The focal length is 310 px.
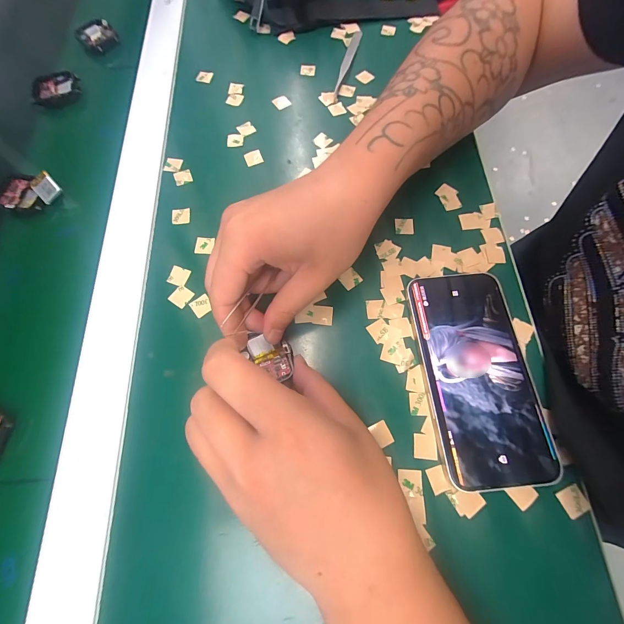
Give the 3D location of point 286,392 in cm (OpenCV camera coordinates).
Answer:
(-1.2, 3.8, 14.5)

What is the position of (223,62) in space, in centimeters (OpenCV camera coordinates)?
(-9.5, -26.9, 33.2)

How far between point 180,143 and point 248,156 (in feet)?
0.22

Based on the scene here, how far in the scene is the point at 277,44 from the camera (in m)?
0.35

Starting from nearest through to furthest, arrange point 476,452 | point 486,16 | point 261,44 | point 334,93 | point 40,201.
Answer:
1. point 476,452
2. point 486,16
3. point 40,201
4. point 334,93
5. point 261,44

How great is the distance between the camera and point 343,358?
0.740 feet

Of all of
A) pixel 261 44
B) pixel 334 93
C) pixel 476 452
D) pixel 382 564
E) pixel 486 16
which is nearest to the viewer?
pixel 382 564

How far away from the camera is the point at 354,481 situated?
13.9cm

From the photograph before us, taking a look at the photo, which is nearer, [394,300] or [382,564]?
[382,564]

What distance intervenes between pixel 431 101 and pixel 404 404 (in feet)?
0.68

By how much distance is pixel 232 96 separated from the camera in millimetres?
319

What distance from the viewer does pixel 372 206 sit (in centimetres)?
18.7

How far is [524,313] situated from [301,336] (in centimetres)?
16.9

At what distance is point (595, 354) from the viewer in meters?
0.20

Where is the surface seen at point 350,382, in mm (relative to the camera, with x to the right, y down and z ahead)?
(28, 50, 221)

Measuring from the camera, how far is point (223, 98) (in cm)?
32.0

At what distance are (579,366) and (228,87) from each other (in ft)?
1.31

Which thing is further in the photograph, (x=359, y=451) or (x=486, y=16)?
(x=486, y=16)

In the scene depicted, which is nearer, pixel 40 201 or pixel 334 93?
pixel 40 201

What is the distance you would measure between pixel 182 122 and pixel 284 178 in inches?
4.90

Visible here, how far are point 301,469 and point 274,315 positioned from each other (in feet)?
0.33

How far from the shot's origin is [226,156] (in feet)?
0.96

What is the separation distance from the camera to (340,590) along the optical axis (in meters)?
0.14
